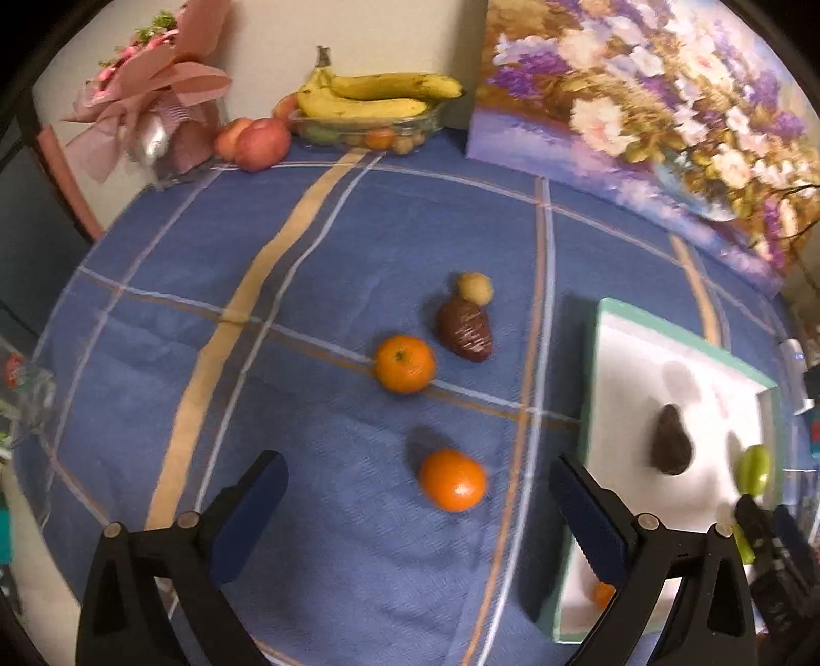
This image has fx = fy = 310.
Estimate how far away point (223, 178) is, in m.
0.314
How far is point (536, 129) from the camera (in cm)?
26.8
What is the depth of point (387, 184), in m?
0.288
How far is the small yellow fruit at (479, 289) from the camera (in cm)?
21.8
